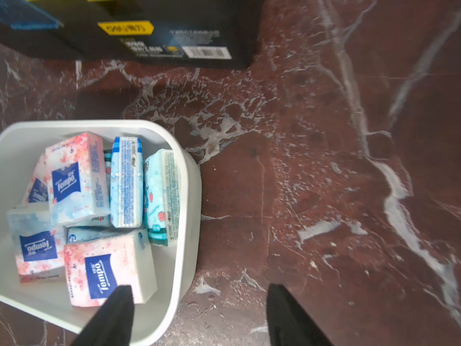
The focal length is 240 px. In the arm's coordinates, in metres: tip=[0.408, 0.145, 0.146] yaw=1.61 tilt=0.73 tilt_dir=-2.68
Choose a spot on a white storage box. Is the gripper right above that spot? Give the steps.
White storage box: pixel (42, 299)
Going straight down, the gripper lands at: (252, 247)
Offset right in the image ≈ -0.189 m
Offset up in the image ≈ -0.047 m
Image right, in the arm's axes = (cos(yaw), sin(yaw)) = (cos(1.61), sin(1.61)) = (-0.039, 0.999)
Image up, in the arm's axes = (-sin(yaw), cos(yaw)) = (-0.999, -0.039)
Move = offset right × image right + offset up × image up = -0.189 × (-0.039, 0.999) + (-0.047) × (-0.999, -0.039) = (0.054, -0.187) m
New position = tip + move = (0.408, 0.145) + (0.054, -0.187) = (0.462, -0.042) m
Distance to move = √(0.054² + (-0.187)²) = 0.195 m
Lined up (within 0.02 m)? 0.195 ≥ 0.02, so no
